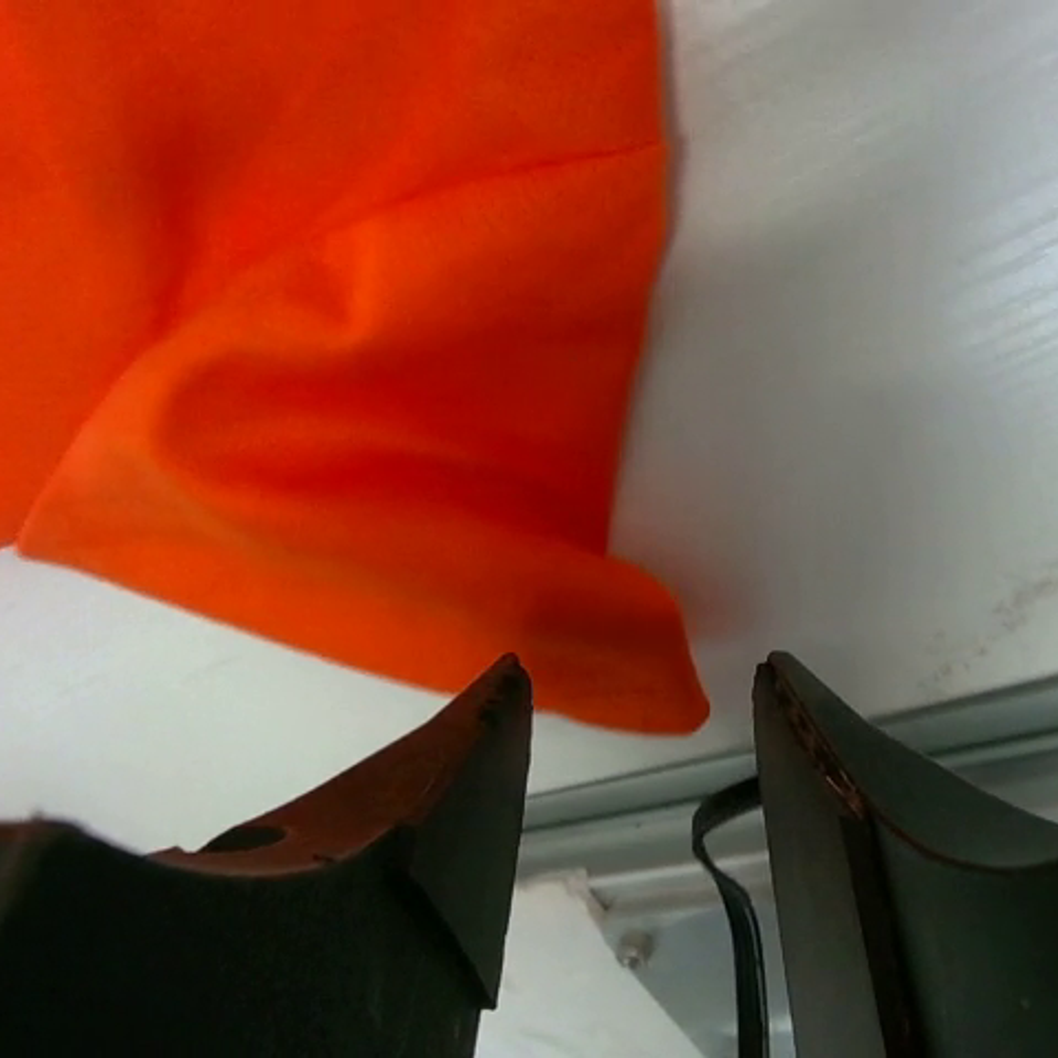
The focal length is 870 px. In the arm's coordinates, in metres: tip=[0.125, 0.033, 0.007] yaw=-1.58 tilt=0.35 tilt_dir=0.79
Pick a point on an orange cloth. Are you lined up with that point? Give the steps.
Orange cloth: at (294, 270)
Going straight down, the gripper lands at: (655, 626)
Gap right in the picture ≈ -0.053 m
Gap up in the picture ≈ 0.064 m
Picture right, in the arm's axes = (cos(yaw), sin(yaw)) = (cos(-1.58), sin(-1.58)) = (-0.009, -1.000)
Picture up, in the arm's axes = (-sin(yaw), cos(yaw)) = (1.000, -0.009)
Move = gap right × picture right + gap up × picture up = -0.053 × (-0.009, -1.000) + 0.064 × (1.000, -0.009) = (0.064, 0.052) m
Goal = tip + move = (0.125, 0.033) + (0.064, 0.052) = (0.189, 0.085) m
Distance to move = √(0.064² + 0.052²) = 0.082 m
Lined up (within 0.02 m)? 0.082 ≥ 0.02, so no
